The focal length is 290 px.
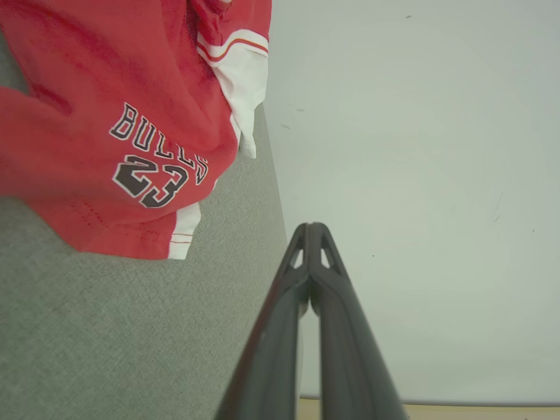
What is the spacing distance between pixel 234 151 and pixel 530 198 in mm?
658

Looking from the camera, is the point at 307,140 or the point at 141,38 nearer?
the point at 141,38

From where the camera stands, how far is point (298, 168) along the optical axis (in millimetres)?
635

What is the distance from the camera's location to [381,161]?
0.594 m

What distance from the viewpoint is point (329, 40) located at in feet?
1.623

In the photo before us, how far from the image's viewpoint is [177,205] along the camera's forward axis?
170mm

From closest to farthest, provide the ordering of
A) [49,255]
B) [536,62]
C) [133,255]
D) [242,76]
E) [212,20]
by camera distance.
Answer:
1. [49,255]
2. [133,255]
3. [212,20]
4. [242,76]
5. [536,62]

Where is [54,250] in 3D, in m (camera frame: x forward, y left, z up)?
(0.134, 0.102, -0.019)

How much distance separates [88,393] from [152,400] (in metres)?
0.054

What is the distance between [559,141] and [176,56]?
0.681 m

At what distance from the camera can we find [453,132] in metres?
0.536

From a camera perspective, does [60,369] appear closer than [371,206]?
Yes

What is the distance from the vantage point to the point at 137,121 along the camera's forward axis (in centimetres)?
15.6

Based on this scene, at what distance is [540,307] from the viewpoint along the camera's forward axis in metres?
0.672

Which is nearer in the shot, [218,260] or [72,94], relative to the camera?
[72,94]

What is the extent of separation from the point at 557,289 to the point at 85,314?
3.168ft

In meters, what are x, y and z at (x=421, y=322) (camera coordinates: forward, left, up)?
(0.763, -0.409, -0.328)

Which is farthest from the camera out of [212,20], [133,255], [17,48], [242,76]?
[242,76]

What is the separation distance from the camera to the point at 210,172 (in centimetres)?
19.9

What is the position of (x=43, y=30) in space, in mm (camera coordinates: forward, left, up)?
(109, 87, 67)

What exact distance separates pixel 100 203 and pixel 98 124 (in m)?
0.035

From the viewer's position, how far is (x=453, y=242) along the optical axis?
2.110 feet

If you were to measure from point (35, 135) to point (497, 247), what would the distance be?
2.648ft
